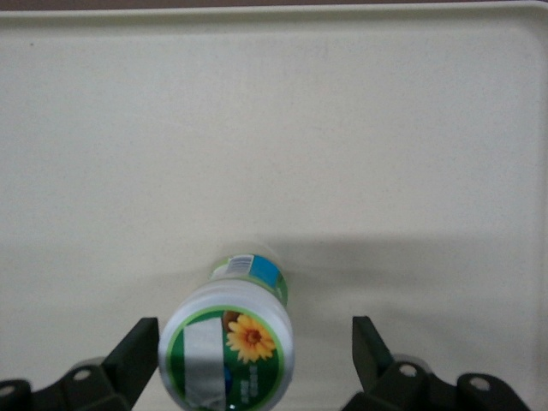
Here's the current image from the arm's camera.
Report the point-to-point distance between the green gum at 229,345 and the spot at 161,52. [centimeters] 17.4
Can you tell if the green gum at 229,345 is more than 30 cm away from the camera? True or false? False
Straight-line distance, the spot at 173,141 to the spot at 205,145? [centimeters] 2.0
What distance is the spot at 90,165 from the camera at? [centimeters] 20.6
